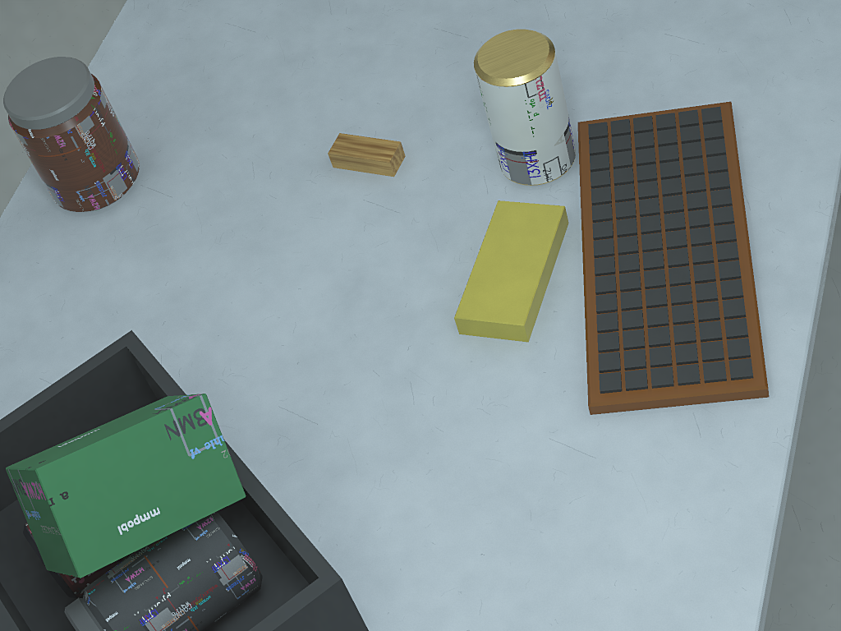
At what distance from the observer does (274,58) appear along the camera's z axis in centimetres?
150.3

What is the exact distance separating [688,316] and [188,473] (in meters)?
0.392

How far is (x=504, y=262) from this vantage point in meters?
1.243

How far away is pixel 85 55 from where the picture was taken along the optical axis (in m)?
2.590

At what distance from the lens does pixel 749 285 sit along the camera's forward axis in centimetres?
118.4

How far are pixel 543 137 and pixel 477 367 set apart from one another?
0.669 ft

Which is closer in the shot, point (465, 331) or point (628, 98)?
point (465, 331)

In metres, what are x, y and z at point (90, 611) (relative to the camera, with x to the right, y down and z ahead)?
(-0.224, 0.201, 1.060)

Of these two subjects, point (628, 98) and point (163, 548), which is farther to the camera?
point (628, 98)

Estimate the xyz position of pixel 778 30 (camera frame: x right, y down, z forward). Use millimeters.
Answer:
(314, -250, 1373)

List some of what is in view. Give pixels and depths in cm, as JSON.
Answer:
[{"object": "can", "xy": [526, 106], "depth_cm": 124.6}, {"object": "block", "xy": [366, 154], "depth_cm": 136.1}]

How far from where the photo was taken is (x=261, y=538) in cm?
115.0

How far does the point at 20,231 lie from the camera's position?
142.8 cm

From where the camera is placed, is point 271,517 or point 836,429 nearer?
point 271,517

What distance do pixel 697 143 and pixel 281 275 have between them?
363 mm

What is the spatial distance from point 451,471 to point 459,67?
1.454 feet

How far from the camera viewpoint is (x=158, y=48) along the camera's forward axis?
1553mm

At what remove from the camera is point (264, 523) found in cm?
112.9
